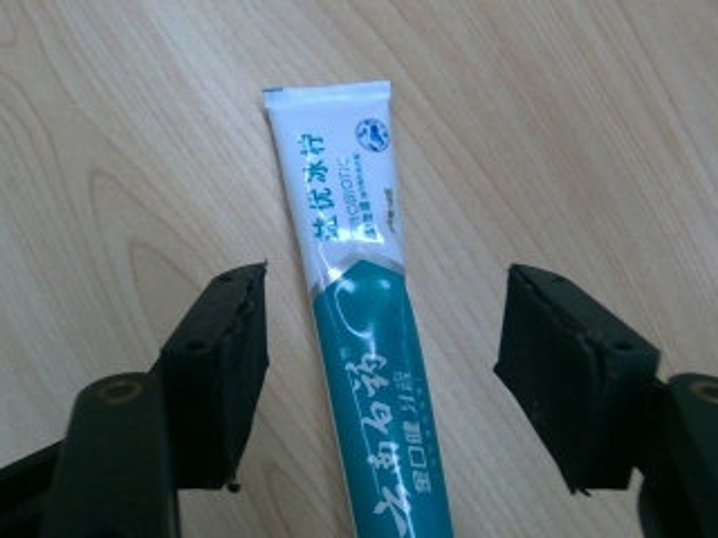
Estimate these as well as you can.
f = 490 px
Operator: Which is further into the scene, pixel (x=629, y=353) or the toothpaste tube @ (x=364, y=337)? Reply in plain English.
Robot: Of pixel (x=629, y=353) and the toothpaste tube @ (x=364, y=337), the camera is farther from the toothpaste tube @ (x=364, y=337).
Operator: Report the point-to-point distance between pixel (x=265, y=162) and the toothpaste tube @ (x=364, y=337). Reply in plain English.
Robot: The distance separating pixel (x=265, y=162) and the toothpaste tube @ (x=364, y=337) is roughly 7 centimeters.
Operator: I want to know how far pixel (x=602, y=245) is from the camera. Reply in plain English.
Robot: Seen from the camera, pixel (x=602, y=245) lies at a depth of 20 centimeters.
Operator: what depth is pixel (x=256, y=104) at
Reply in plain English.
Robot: The distance from the camera to pixel (x=256, y=104) is 18 centimeters.
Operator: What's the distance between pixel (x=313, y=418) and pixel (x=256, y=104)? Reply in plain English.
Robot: The estimated distance from pixel (x=256, y=104) to pixel (x=313, y=418) is 12 centimeters.
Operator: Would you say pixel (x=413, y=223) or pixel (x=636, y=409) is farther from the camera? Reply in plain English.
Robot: Comparing how far pixel (x=413, y=223) and pixel (x=636, y=409) are from the camera, the farther is pixel (x=413, y=223).
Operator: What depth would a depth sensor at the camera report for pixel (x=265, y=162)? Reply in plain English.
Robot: The estimated depth of pixel (x=265, y=162) from the camera is 18 centimeters.
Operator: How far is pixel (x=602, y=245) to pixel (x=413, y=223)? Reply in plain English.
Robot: The estimated distance from pixel (x=413, y=223) to pixel (x=602, y=245) is 8 centimeters.
